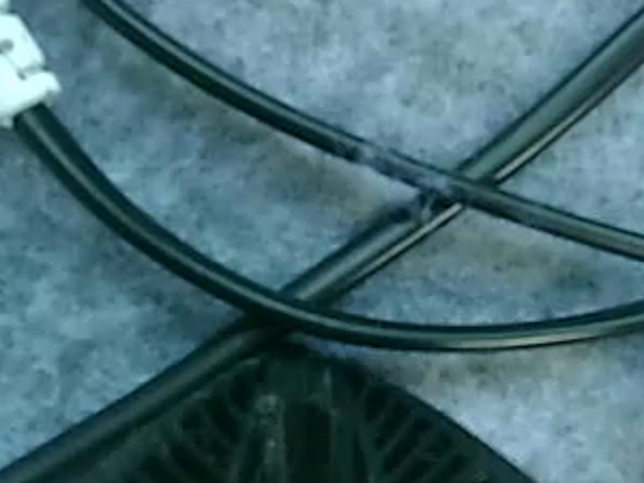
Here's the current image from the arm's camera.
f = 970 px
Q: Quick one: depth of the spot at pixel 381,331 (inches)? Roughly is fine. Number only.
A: 4
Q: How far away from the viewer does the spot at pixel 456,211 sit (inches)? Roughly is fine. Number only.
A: 5
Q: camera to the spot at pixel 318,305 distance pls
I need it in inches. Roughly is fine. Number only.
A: 4
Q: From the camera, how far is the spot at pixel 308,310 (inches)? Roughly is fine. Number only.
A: 4
